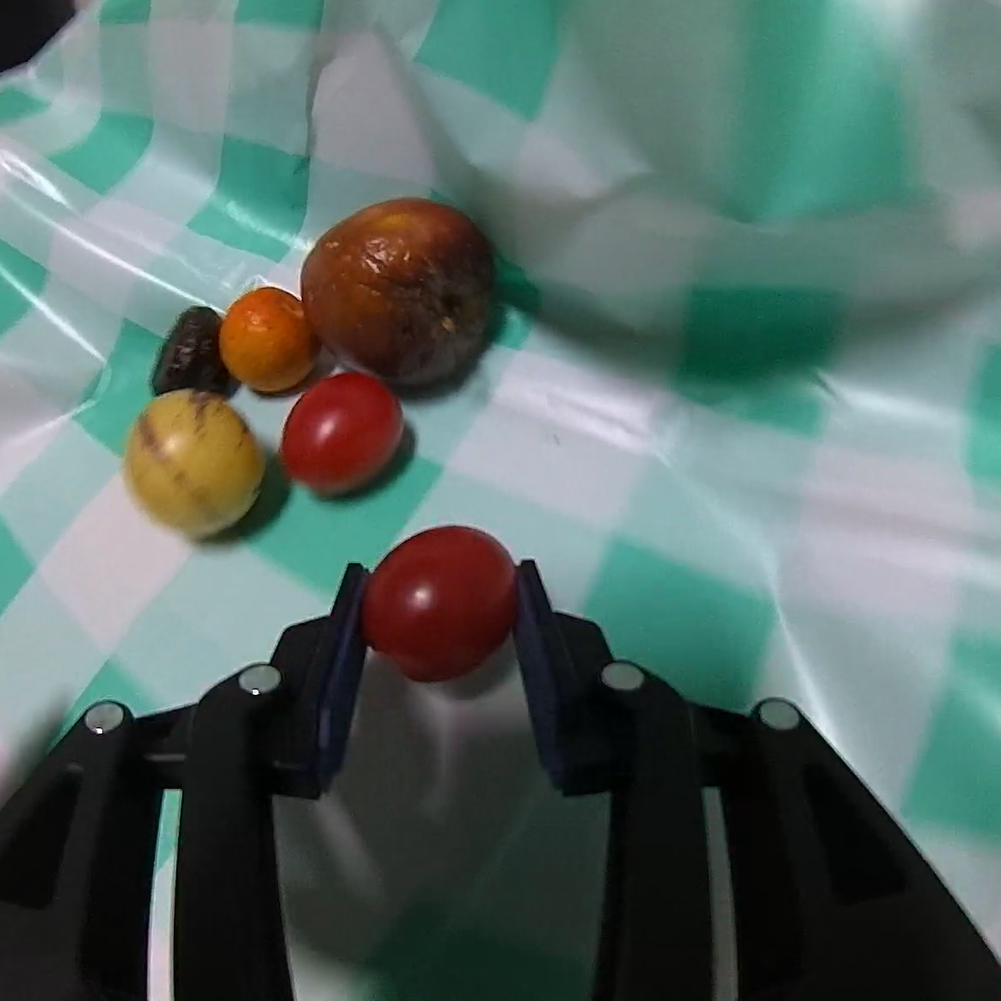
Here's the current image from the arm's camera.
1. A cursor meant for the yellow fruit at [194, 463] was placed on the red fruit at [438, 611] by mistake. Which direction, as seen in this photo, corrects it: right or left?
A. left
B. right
A
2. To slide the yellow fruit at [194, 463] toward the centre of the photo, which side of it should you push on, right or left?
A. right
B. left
B
